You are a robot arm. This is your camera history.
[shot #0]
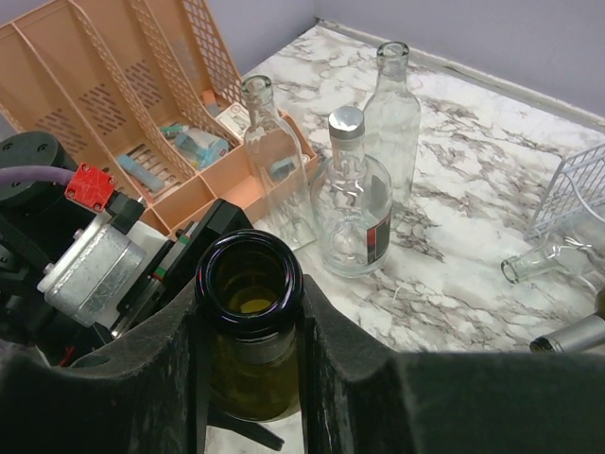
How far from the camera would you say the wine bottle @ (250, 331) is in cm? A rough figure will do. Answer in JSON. {"result_cm": 12}
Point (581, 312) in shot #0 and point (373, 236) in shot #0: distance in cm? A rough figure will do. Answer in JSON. {"result_cm": 25}
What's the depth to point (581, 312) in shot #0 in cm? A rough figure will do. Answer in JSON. {"result_cm": 48}
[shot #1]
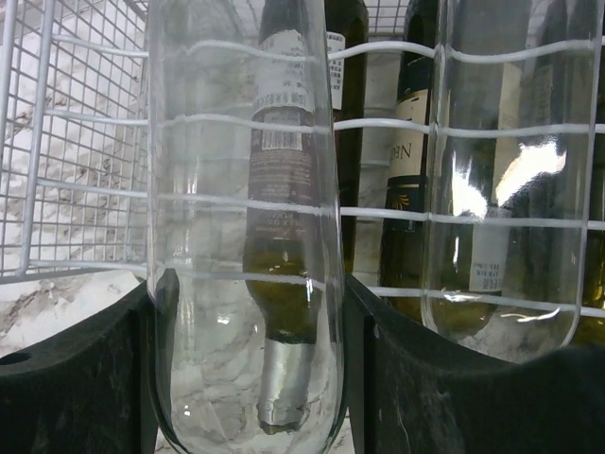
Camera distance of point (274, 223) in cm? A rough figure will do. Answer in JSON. {"result_cm": 13}
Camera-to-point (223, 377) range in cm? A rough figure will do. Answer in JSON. {"result_cm": 12}
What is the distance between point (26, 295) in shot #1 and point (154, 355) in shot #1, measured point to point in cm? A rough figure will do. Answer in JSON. {"result_cm": 31}
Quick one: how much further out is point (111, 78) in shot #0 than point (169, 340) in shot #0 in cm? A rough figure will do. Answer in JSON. {"result_cm": 57}
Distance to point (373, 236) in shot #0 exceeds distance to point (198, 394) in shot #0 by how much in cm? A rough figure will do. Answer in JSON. {"result_cm": 37}
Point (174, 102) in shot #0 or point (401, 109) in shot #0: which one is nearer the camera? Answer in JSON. {"result": "point (401, 109) in shot #0"}
